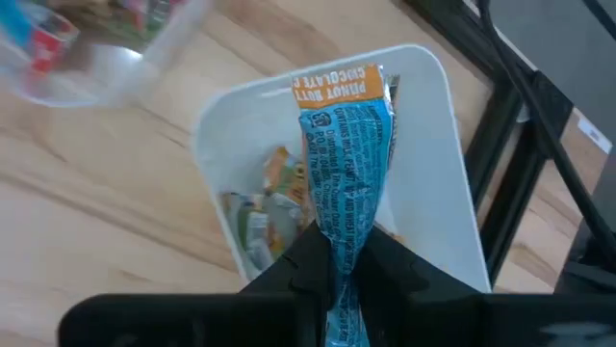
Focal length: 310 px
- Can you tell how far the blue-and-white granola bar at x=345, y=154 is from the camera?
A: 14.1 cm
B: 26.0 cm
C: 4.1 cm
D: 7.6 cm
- D: 7.6 cm
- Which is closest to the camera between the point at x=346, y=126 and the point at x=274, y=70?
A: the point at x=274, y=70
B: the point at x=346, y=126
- B: the point at x=346, y=126
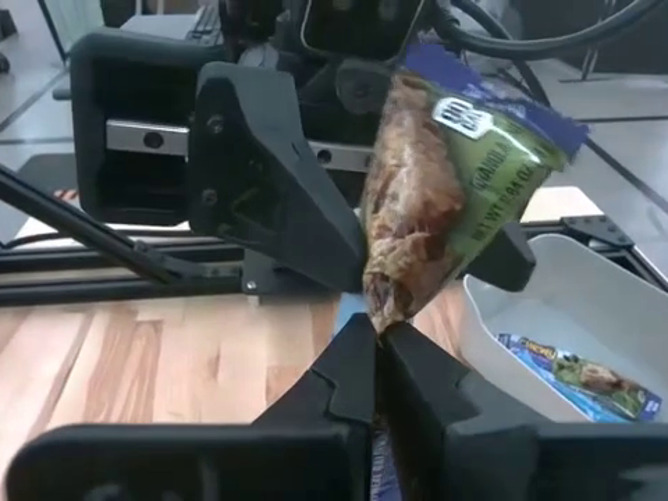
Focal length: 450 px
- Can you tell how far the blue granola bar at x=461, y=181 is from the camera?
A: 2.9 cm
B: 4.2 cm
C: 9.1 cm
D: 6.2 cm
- C: 9.1 cm
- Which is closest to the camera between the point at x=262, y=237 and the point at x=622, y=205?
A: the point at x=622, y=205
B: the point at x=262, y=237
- B: the point at x=262, y=237
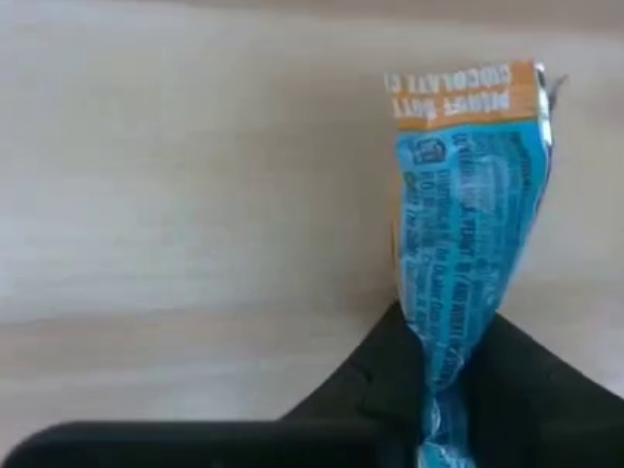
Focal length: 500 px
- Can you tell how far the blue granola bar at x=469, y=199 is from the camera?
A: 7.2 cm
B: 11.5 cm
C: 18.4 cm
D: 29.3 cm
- A: 7.2 cm
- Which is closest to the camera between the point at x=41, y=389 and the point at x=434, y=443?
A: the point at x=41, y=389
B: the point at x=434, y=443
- B: the point at x=434, y=443
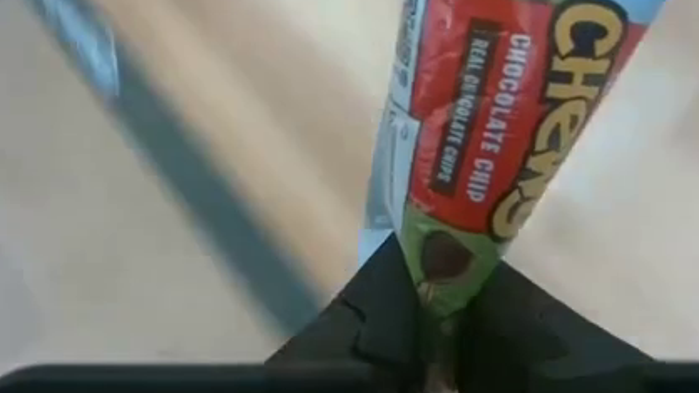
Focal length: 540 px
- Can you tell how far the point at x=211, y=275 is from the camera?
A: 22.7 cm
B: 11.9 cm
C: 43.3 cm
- A: 22.7 cm
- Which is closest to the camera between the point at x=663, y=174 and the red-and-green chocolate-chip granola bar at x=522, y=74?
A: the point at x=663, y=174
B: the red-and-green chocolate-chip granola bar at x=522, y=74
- B: the red-and-green chocolate-chip granola bar at x=522, y=74
